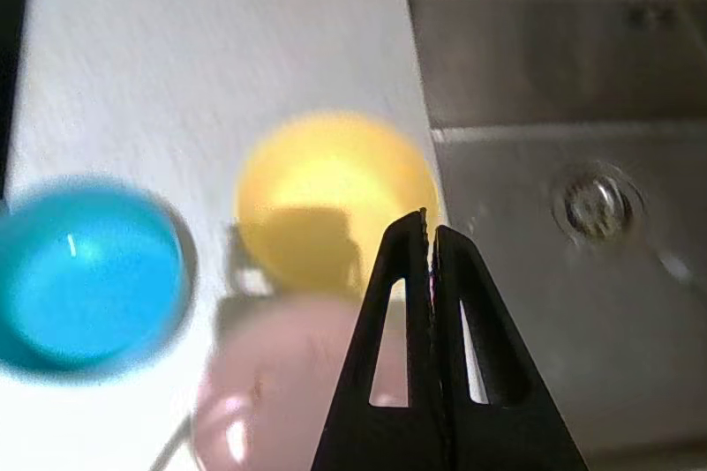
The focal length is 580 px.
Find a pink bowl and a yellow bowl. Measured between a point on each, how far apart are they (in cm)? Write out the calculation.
Pink bowl: pixel (278, 402), depth ≈ 34.3 cm
Yellow bowl: pixel (331, 195), depth ≈ 39.1 cm
Difference across the image ≈ 13.2 cm
Depth difference = 39.1 − 34.3 = 4.8 cm
Straight-line distance = √(difference across the image² + depth difference²) = √(13.2² + 4.8²) = 14.0 cm
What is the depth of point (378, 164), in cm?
37.9
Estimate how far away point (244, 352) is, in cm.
31.1
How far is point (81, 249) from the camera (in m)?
0.352
